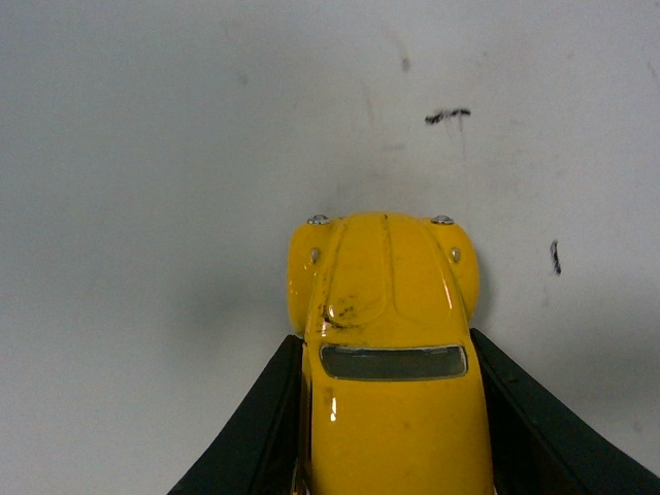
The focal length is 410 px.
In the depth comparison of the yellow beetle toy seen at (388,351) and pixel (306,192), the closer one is the yellow beetle toy seen at (388,351).
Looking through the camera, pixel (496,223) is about 12.2 cm away.
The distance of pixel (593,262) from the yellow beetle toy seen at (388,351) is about 7.8 cm.
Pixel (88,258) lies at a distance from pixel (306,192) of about 6.6 cm.
